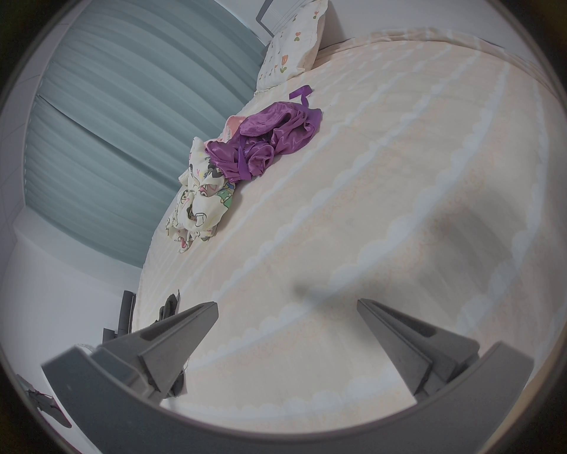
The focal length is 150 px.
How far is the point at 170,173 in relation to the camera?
4.268ft

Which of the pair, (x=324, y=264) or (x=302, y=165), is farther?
(x=302, y=165)

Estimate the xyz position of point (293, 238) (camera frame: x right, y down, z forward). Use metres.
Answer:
(0.011, 0.011, 0.158)

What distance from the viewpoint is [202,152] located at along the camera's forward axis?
0.265 metres

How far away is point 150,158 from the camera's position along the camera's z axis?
1.121 metres

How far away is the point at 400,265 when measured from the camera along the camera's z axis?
0.285 ft

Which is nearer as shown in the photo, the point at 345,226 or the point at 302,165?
the point at 345,226

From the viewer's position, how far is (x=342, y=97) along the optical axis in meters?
0.211

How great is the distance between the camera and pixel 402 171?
4.25 inches

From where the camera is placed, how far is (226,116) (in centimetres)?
115.0

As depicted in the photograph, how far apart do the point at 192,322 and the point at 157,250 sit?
3.126 feet

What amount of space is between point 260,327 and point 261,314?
13 mm

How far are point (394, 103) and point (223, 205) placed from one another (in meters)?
0.298

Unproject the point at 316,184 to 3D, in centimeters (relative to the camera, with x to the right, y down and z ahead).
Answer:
(3.8, -4.8, 16.8)

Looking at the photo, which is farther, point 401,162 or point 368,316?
point 401,162

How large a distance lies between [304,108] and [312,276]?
29.0cm

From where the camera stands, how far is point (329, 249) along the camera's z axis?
0.128m

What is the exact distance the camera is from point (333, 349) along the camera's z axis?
89 millimetres

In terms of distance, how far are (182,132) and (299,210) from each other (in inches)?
61.55

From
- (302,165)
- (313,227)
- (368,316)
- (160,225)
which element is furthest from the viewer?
(160,225)

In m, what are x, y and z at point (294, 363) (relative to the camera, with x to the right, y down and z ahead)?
(0.009, 0.111, 0.099)

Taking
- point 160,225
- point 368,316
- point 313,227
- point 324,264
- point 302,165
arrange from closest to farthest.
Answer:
point 368,316, point 324,264, point 313,227, point 302,165, point 160,225

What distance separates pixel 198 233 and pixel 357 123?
0.317 meters
